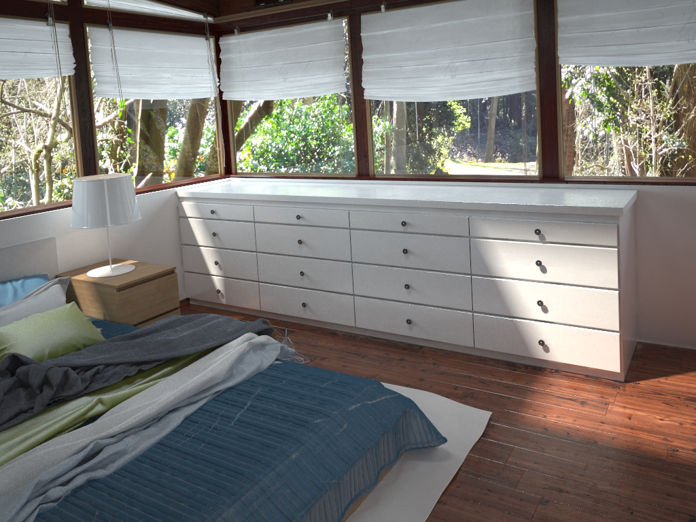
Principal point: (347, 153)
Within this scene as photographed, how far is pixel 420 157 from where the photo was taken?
4.17 m

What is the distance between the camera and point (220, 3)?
5.10m

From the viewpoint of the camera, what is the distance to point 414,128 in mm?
4173

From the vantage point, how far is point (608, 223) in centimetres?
288

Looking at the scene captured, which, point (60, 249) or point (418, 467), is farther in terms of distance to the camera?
point (60, 249)

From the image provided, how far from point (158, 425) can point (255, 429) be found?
362 mm

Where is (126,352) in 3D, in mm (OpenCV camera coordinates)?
(-948, 850, 2534)

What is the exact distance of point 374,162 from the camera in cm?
437

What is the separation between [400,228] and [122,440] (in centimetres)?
190

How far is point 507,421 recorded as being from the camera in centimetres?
264

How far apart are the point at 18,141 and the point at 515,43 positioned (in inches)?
122

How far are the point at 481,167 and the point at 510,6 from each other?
1.05m

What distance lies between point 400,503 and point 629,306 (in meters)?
1.69

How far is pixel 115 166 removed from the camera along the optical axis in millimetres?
4211

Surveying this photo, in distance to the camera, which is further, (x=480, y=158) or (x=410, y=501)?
(x=480, y=158)

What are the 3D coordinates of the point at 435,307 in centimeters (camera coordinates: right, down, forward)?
(50, 89, 342)

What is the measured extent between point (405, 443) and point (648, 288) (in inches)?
71.5

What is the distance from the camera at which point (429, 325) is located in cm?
345

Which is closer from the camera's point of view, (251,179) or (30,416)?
(30,416)

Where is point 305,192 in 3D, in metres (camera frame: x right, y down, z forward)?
(-0.29, 0.26, 3.99)

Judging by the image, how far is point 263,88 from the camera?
4733 millimetres

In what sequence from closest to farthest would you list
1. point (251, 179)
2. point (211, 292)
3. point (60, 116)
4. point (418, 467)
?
point (418, 467) → point (60, 116) → point (211, 292) → point (251, 179)

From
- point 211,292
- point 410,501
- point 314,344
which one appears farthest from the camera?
point 211,292
